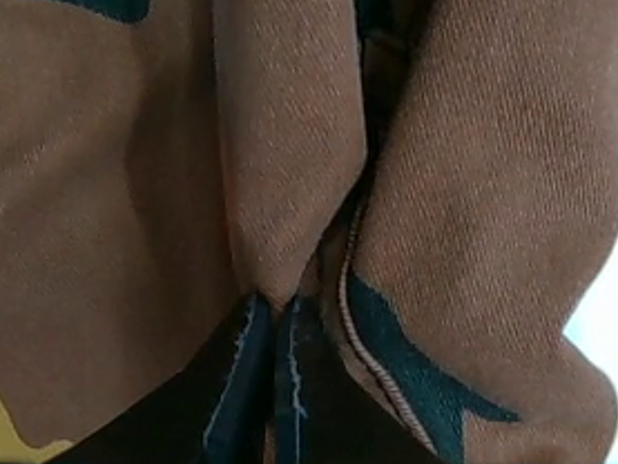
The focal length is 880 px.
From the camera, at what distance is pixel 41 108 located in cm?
15.2

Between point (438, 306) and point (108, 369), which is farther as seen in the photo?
point (108, 369)

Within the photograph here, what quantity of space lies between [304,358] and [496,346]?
4.6 cm

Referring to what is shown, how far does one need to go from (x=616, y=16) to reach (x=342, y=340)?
6.8 centimetres

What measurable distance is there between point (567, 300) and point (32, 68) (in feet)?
0.325

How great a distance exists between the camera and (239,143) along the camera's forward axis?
0.134 meters

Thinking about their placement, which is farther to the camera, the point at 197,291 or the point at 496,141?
the point at 197,291

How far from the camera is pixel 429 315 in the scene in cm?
14.2

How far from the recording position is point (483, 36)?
13.4 cm

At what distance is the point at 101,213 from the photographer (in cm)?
16.0

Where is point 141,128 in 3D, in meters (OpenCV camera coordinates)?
(-0.030, -0.019, 0.156)

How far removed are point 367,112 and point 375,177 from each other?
0.013 m

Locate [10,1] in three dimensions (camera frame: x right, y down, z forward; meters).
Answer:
(-0.049, -0.038, 0.143)

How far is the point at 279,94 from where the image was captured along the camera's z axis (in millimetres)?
130

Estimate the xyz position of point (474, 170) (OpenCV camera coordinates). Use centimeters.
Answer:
(2.6, -1.0, 13.7)

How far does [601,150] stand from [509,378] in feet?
0.134

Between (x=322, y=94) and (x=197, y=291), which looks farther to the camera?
(x=197, y=291)

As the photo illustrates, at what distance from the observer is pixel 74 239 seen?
0.525 feet

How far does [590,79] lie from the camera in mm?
137

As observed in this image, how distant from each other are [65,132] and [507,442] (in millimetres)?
95

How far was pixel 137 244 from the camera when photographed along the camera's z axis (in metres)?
0.162
